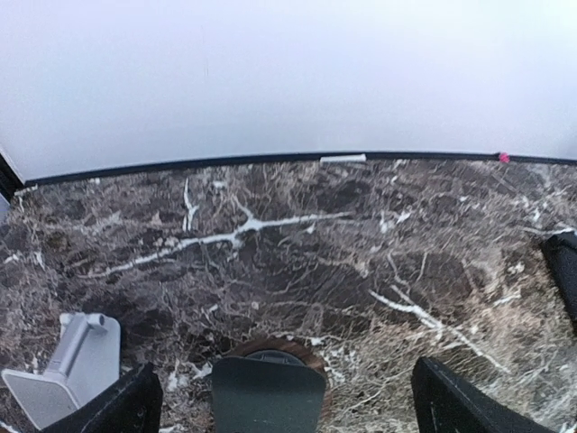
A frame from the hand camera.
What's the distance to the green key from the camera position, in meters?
No green key in view
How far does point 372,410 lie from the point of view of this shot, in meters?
0.21 m
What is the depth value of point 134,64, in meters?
0.27 m
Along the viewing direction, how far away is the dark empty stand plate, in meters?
0.16 m
